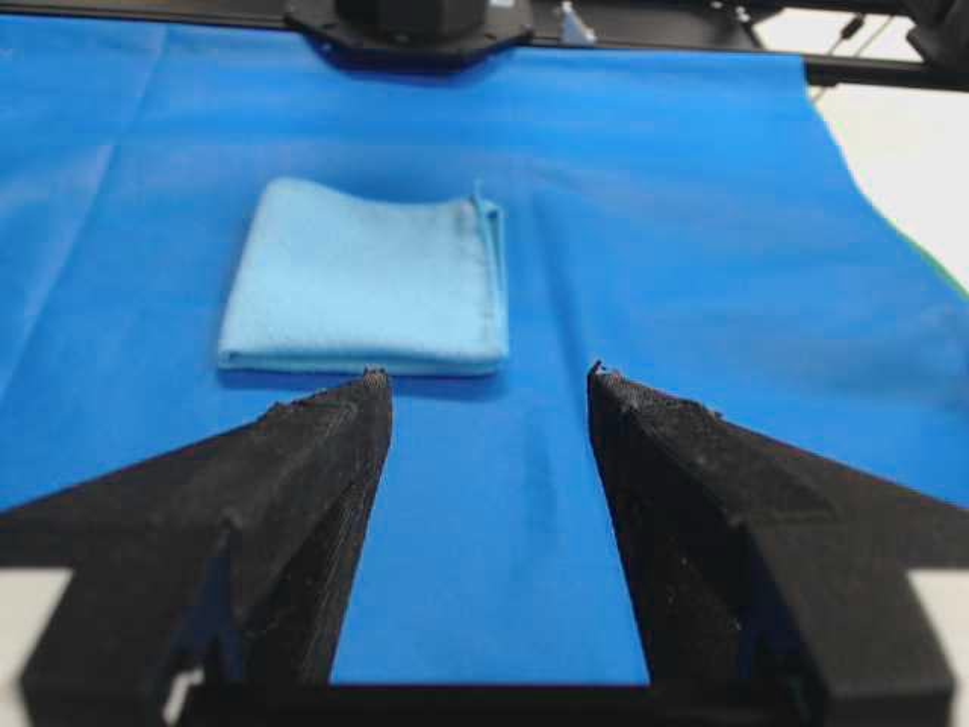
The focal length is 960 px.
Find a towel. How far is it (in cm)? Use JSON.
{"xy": [352, 283], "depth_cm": 52.1}
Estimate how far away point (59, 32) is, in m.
0.748
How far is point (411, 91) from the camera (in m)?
0.723
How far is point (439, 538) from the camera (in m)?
0.421
